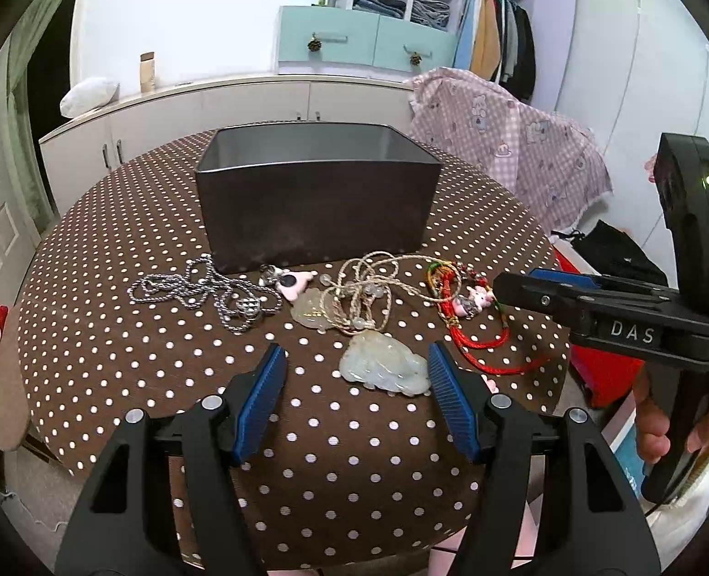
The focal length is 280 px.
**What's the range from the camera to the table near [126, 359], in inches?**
4.2 in

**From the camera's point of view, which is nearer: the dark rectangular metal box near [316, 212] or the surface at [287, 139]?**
the dark rectangular metal box near [316, 212]

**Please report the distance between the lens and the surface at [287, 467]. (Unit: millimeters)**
92 mm

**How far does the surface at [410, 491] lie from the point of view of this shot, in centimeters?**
8.9 cm

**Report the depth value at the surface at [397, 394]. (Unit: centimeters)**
12.1 cm

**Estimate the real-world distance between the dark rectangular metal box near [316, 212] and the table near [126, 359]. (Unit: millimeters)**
131 mm

